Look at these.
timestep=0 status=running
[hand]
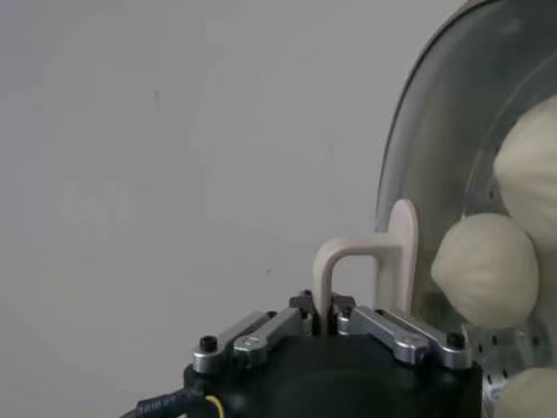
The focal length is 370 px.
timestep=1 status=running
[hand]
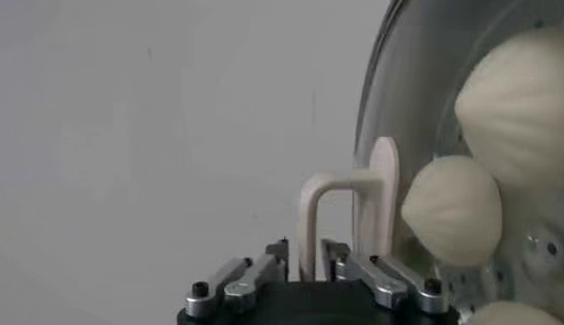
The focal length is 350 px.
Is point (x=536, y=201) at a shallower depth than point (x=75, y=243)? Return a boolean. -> True
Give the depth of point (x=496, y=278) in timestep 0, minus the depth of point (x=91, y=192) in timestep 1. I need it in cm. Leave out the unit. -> -27.7
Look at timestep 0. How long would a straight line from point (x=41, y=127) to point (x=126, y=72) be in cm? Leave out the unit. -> 12.8
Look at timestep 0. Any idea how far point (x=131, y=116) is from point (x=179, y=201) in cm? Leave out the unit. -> 12.0
